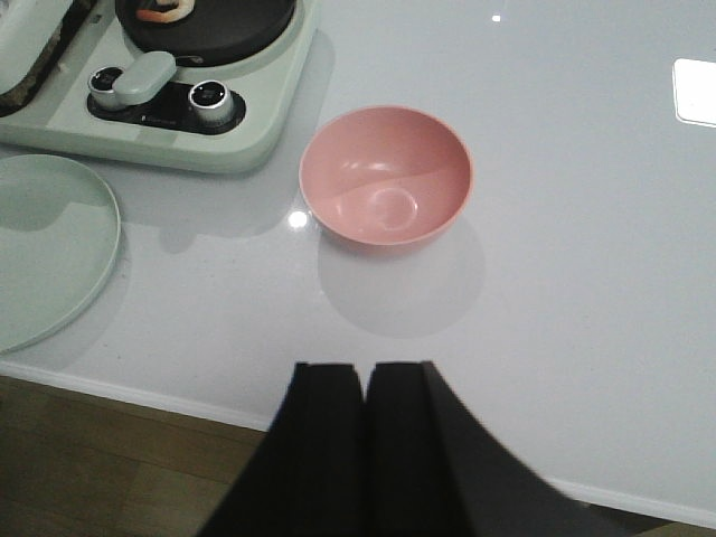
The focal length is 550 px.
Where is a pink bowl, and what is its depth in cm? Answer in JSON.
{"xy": [386, 170], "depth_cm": 47.5}
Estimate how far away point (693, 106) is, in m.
0.52
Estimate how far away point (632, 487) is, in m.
0.36
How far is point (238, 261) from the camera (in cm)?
45.3
